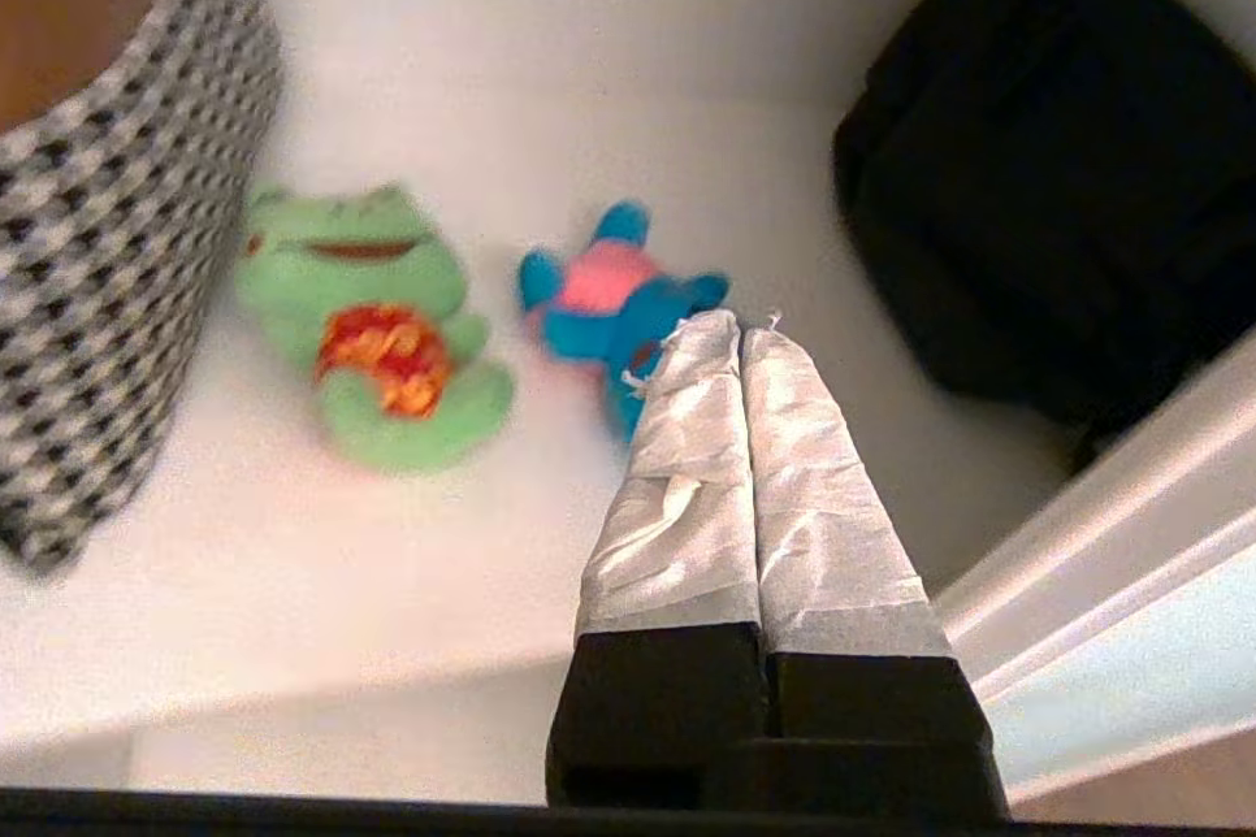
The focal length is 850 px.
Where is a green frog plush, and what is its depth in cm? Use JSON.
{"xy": [379, 322], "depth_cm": 47.1}
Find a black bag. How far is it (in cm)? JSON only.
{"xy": [1068, 176], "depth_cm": 59.0}
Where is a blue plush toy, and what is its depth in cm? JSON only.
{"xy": [613, 304], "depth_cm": 52.0}
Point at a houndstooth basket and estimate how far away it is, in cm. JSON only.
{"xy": [38, 290], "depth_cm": 31.3}
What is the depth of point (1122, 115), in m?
0.569
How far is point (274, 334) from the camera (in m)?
0.484
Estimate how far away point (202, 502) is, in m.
0.444
